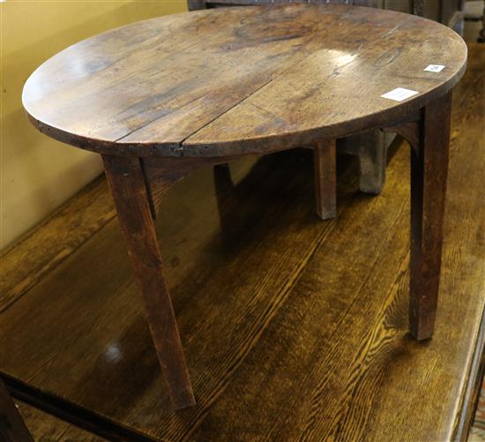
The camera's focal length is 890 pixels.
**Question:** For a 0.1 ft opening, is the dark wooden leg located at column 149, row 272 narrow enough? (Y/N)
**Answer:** N

